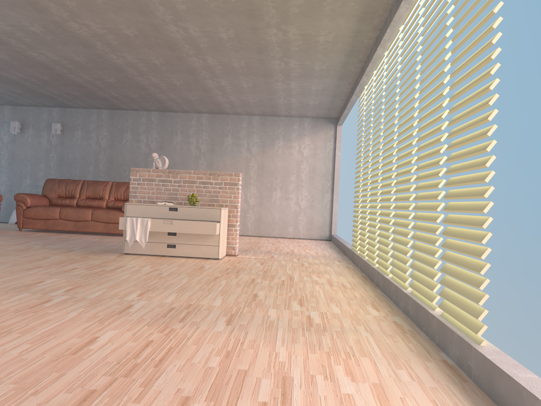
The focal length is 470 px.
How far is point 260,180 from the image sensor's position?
9.57 metres

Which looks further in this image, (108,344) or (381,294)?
(381,294)

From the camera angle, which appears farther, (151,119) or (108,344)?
(151,119)

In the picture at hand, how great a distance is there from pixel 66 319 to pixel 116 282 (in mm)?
1163

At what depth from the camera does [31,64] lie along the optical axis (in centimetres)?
656

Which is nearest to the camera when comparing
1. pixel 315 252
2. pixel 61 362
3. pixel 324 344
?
pixel 61 362

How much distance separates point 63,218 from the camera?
7.99 meters

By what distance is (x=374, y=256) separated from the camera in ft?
15.2

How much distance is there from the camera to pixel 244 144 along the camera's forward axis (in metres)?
9.59

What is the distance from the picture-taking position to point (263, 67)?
6174 millimetres

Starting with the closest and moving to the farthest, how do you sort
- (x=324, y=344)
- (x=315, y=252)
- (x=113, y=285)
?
1. (x=324, y=344)
2. (x=113, y=285)
3. (x=315, y=252)

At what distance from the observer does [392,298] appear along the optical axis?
352 centimetres

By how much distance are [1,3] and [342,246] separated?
5267 mm

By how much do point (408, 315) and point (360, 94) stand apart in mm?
4411

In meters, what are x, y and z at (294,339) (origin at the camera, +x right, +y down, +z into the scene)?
(0.12, 0.70, 2.40)

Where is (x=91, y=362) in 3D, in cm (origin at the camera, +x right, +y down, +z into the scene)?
(-73, 65, 192)

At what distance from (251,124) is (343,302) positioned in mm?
6671

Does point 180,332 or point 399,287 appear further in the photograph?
point 399,287

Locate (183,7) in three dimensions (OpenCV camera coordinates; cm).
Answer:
(-81, -182, 435)

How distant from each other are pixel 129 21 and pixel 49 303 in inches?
123

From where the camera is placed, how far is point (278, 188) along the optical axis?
9.55 m

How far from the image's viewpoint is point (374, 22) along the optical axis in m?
4.50

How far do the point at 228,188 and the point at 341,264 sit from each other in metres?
1.69
